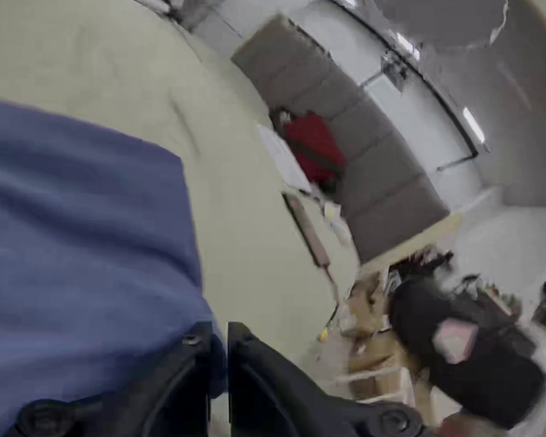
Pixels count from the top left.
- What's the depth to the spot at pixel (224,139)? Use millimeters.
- Approximately 365 millimeters
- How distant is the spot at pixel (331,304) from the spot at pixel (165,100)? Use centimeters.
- Approximately 41.7 centimeters
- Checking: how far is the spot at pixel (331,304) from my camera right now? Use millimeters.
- Approximately 402 millimeters
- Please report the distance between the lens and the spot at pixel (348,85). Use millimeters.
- Approximately 765 millimeters
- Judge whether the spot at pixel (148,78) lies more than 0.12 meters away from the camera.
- Yes
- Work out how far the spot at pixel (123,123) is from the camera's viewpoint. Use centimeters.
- Approximately 18.1 centimeters
